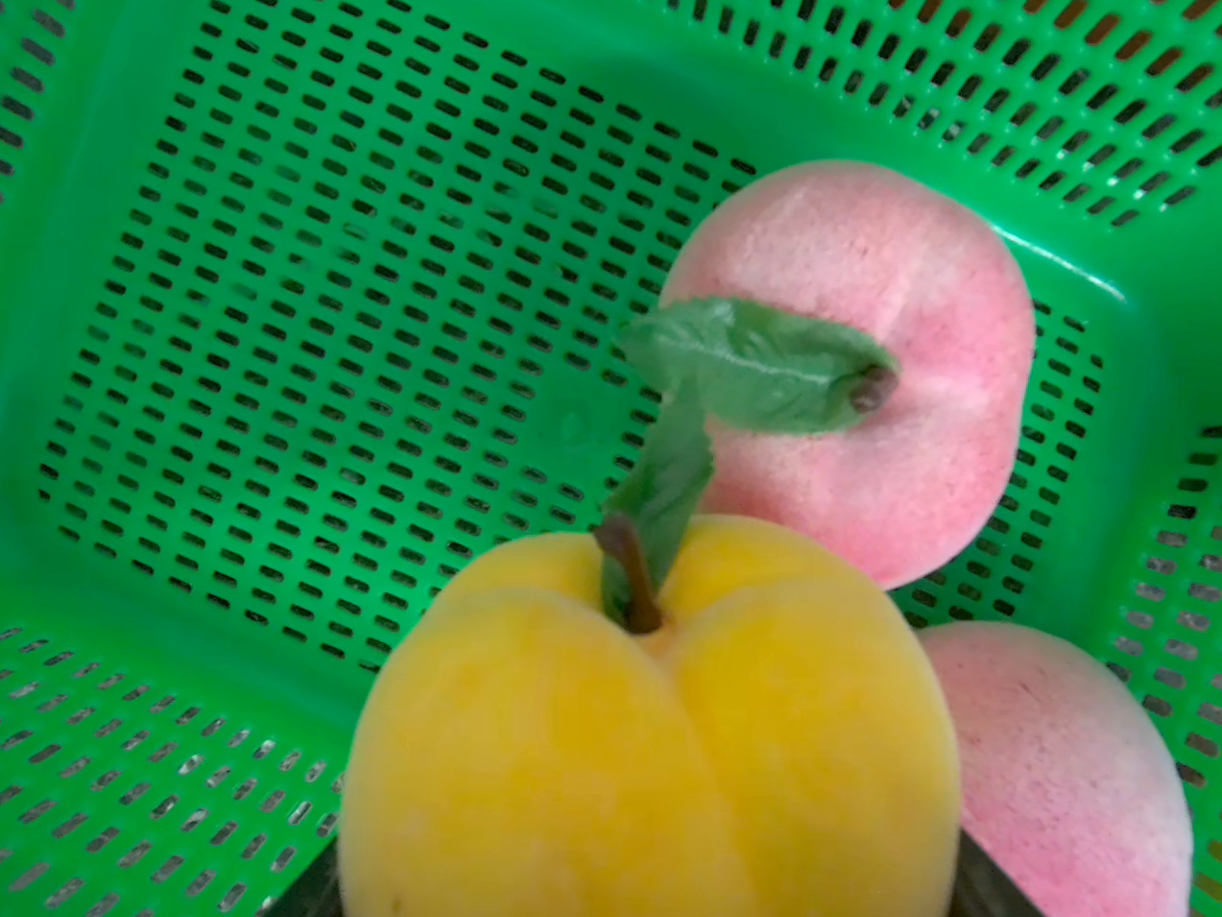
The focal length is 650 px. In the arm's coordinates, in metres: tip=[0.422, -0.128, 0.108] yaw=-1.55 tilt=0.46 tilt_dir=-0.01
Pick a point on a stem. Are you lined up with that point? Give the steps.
Stem: at (874, 388)
Where the gripper would land: (643, 670)
Error right in the image ~ 0.038 m
Error up in the image ~ 0.065 m
Image right, in the arm's axes = (cos(yaw), sin(yaw)) = (cos(-1.55), sin(-1.55)) = (0.021, -1.000)
Image up, in the arm's axes = (-sin(yaw), cos(yaw)) = (1.000, 0.021)
Move = error right * image right + error up * image up = 0.038 * (0.021, -1.000) + 0.065 * (1.000, 0.021) = (0.066, -0.037) m
New position = tip + move = (0.422, -0.128) + (0.066, -0.037) = (0.488, -0.165) m
Length of the move = sqrt(0.066**2 + (-0.037)**2) = 0.076 m
Lined up (within 0.02 m)? 0.076 >= 0.02, so no
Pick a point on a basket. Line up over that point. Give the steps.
Basket: at (215, 212)
Where the gripper would land: (643, 670)
Error right in the image ~ -0.119 m
Error up in the image ~ 0.123 m
Image right, in the arm's axes = (cos(yaw), sin(yaw)) = (cos(-1.55), sin(-1.55)) = (0.021, -1.000)
Image up, in the arm's axes = (-sin(yaw), cos(yaw)) = (1.000, 0.021)
Move = error right * image right + error up * image up = -0.119 * (0.021, -1.000) + 0.123 * (1.000, 0.021) = (0.121, 0.122) m
New position = tip + move = (0.422, -0.128) + (0.121, 0.122) = (0.543, -0.006) m
Length of the move = sqrt(0.121**2 + 0.122**2) = 0.172 m
Already lined up (within 0.02 m)? 0.172 >= 0.02, so no
